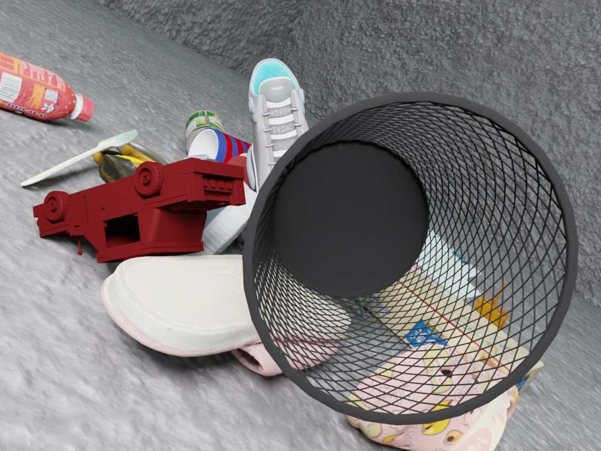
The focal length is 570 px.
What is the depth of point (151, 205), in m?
0.402
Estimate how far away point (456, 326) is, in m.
0.698
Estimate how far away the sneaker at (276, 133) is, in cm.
62.5
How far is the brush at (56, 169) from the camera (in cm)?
60.6
